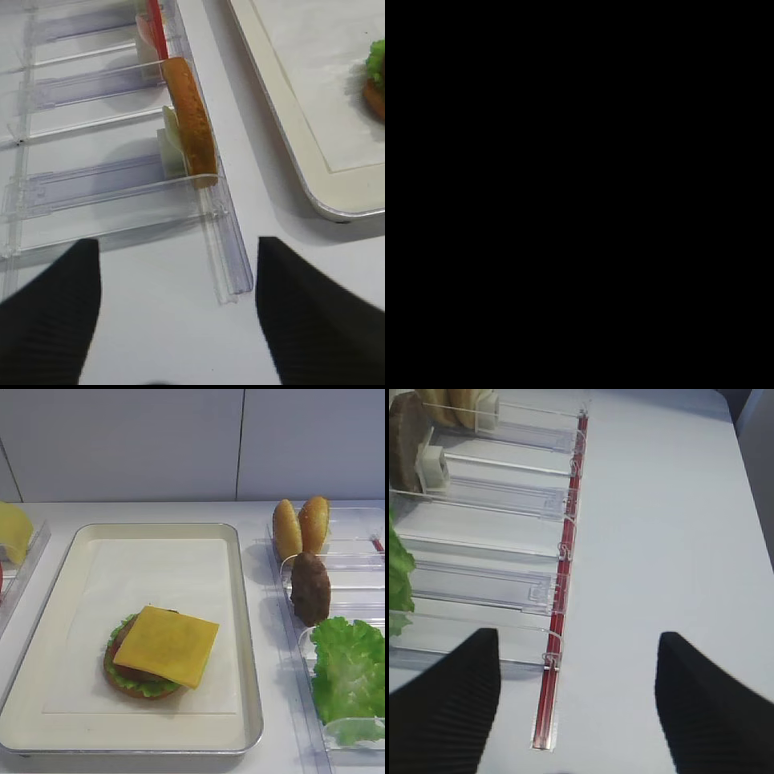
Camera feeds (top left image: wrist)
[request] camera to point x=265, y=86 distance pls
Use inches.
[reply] 14.0 inches
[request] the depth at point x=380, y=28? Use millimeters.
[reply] 409 millimeters
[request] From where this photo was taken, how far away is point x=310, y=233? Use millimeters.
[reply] 301 millimeters
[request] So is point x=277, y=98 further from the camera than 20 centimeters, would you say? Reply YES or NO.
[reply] YES
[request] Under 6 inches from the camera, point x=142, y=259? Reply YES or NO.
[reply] NO
